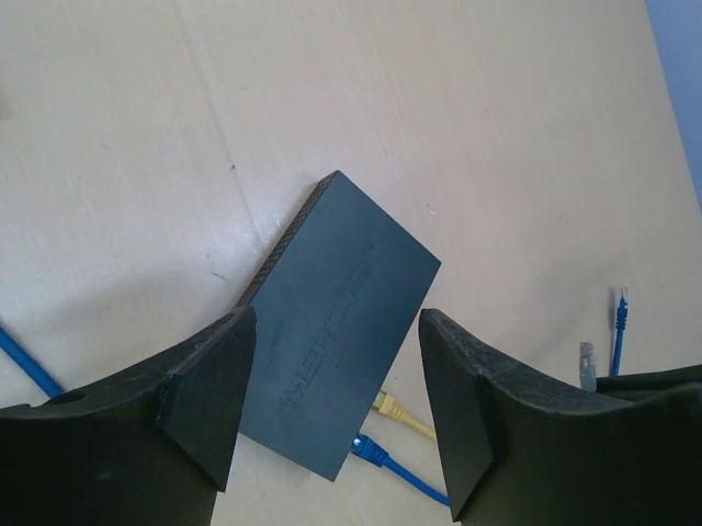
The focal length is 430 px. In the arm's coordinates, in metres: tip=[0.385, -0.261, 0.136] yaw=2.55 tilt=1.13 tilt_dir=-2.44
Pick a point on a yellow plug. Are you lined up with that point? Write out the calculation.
Yellow plug: at (386, 404)
Where the gripper would land if lowered vertically: (244, 327)
Offset right in the picture ~ 0.092 m
Offset up in the picture ~ -0.050 m
Picture right, in the arm's axes = (cos(yaw), sin(yaw)) = (cos(2.55), sin(2.55)) = (-0.830, 0.558)
Picture up, in the arm's axes = (-sin(yaw), cos(yaw)) = (-0.558, -0.830)
Move = offset right * picture right + offset up * picture up = 0.092 * (-0.830, 0.558) + (-0.050) * (-0.558, -0.830) = (-0.048, 0.093) m
Target = tip + move = (0.385, -0.261) + (-0.048, 0.093) = (0.337, -0.168) m
Distance to move = sqrt((-0.048)**2 + 0.093**2) = 0.105 m
Lined up (within 0.02 m)? 0.105 >= 0.02, so no
